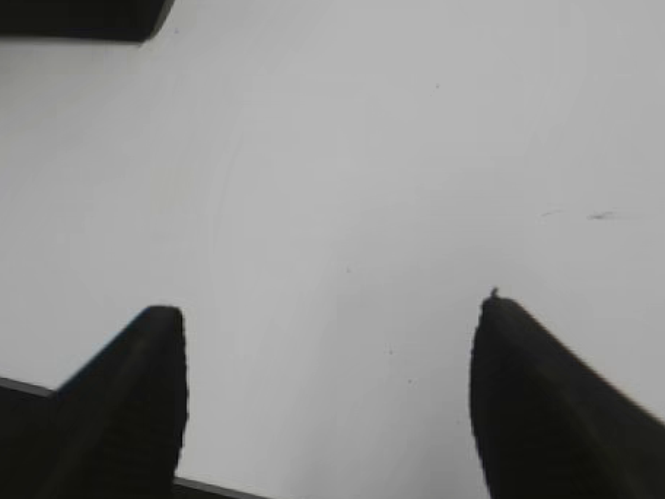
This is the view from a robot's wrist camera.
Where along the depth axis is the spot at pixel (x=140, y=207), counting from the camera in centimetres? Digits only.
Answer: 28.9
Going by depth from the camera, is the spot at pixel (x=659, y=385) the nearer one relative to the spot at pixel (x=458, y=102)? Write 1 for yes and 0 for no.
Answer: 1
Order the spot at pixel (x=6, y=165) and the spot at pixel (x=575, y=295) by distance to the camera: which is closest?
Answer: spot at pixel (x=575, y=295)
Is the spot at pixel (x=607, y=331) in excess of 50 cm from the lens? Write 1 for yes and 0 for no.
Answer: 0
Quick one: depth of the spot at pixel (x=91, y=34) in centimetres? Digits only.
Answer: 33.6
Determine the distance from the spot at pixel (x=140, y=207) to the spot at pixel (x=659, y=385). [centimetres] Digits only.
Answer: 20.5
